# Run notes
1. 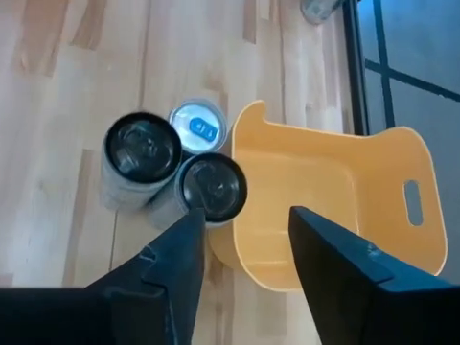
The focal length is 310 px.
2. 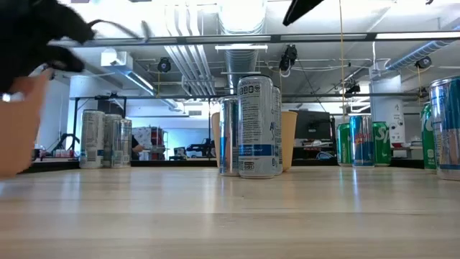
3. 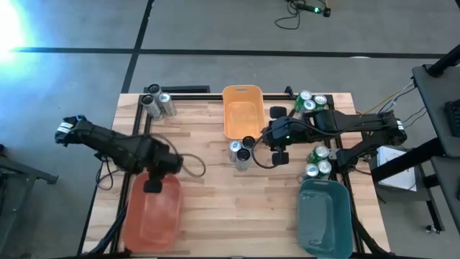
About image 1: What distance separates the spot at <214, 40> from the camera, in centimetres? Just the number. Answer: 45.3
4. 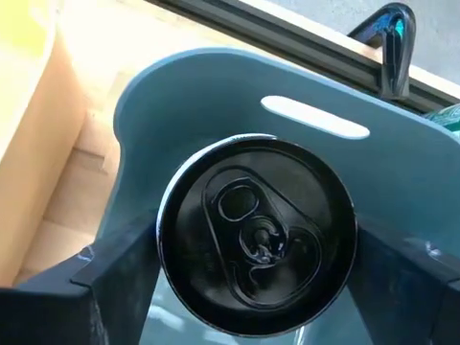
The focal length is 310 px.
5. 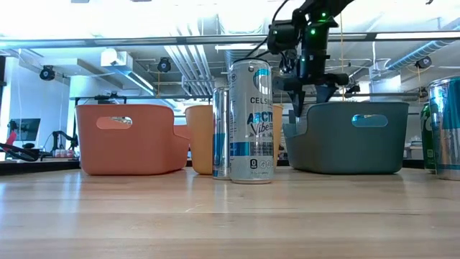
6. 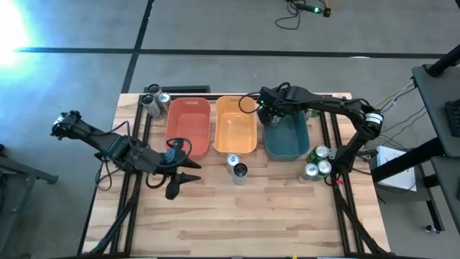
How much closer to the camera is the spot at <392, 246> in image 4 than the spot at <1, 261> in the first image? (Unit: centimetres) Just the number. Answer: 21.9
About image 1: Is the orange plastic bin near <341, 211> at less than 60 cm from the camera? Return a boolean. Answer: true
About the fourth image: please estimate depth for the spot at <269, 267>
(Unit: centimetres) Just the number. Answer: 8.8
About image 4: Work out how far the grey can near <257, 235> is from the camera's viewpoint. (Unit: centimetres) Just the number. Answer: 8.8
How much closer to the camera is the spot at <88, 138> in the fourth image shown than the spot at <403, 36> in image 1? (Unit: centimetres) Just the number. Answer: 188.5
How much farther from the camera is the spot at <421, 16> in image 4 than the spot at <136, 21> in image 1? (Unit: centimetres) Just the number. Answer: 88.0
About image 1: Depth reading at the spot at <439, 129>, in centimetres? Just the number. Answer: 201.3
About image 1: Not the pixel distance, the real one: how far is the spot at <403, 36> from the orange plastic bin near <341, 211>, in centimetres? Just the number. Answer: 217.7
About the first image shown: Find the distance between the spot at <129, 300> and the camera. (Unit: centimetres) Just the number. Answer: 4.0
